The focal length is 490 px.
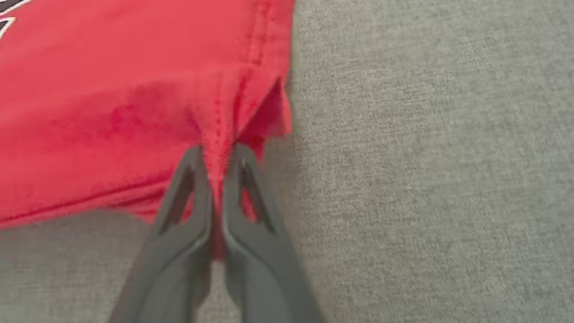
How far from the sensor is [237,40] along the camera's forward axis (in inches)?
7.47

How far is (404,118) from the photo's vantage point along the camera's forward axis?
175 millimetres

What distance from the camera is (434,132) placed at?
0.561 ft

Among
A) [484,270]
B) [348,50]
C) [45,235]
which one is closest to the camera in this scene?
[484,270]

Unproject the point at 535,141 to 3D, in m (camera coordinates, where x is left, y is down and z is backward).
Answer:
(-0.079, -0.006, -0.164)

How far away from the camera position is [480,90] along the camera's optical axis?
176mm

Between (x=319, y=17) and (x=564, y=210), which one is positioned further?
(x=319, y=17)

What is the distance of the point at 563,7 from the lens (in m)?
0.190

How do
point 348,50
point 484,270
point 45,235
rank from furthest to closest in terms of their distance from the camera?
point 348,50 → point 45,235 → point 484,270

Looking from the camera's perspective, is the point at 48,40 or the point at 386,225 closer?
the point at 386,225

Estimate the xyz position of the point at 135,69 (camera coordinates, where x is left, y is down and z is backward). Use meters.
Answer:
(0.059, -0.036, -0.186)

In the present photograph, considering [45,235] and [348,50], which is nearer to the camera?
[45,235]

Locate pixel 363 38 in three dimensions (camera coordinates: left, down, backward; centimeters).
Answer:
(-3.0, -4.9, -19.7)

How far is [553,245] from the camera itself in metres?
0.148

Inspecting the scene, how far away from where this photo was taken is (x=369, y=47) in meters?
0.194

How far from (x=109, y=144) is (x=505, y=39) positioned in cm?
14.6

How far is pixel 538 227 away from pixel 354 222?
0.173ft

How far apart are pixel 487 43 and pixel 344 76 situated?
0.053m

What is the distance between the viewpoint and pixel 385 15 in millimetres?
201

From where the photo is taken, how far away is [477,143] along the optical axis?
0.547ft

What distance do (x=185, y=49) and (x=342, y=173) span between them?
0.079 meters

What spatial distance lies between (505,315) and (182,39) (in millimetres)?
148

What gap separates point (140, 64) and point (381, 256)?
0.115m
